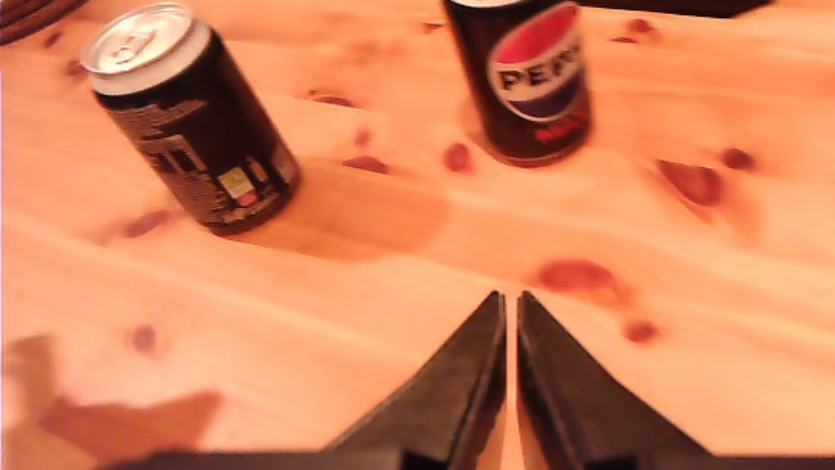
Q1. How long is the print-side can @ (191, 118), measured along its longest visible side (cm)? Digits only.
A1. 12.6

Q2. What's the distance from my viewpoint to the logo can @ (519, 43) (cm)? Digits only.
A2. 31.6

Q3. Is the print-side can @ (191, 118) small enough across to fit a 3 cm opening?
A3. no

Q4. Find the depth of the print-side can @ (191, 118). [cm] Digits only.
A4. 33.1

